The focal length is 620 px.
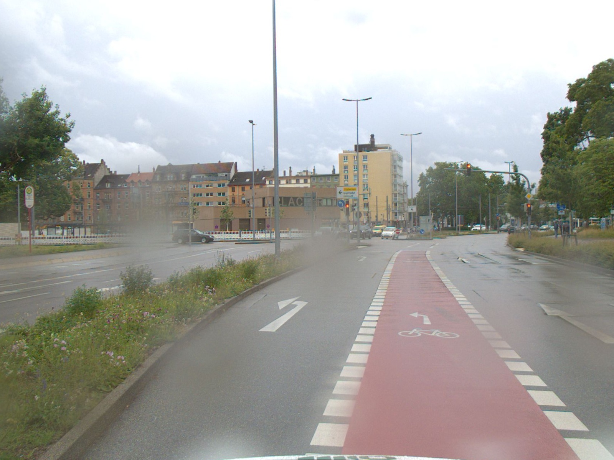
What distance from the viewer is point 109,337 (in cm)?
717

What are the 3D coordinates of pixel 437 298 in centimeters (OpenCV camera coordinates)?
(296, 147, 1400)

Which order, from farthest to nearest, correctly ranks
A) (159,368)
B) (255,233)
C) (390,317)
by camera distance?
1. (255,233)
2. (390,317)
3. (159,368)

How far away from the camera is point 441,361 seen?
23.3 feet

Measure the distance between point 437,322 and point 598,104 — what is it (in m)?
69.0

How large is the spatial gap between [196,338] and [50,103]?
115ft

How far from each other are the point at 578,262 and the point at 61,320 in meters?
23.2

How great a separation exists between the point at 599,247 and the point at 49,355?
23272 mm

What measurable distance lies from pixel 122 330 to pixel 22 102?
35015 millimetres

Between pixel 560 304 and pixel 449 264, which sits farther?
pixel 449 264

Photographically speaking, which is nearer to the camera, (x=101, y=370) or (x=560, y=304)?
(x=101, y=370)

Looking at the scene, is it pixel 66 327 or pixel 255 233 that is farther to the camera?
pixel 255 233

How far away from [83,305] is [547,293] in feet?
36.7

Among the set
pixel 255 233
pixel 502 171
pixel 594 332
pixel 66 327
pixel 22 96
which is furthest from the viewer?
pixel 255 233

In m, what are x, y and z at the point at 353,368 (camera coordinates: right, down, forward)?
(0.51, 1.46, 6.85)

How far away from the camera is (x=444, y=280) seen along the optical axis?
18.7m

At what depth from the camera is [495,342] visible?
8669mm

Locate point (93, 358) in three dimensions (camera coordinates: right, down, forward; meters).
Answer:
(-2.04, 1.18, 5.95)

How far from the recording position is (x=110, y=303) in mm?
11047

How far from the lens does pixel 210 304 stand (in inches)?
404

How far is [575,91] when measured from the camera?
7492 cm

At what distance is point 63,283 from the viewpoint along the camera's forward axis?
65.1 ft

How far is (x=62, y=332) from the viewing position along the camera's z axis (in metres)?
8.46
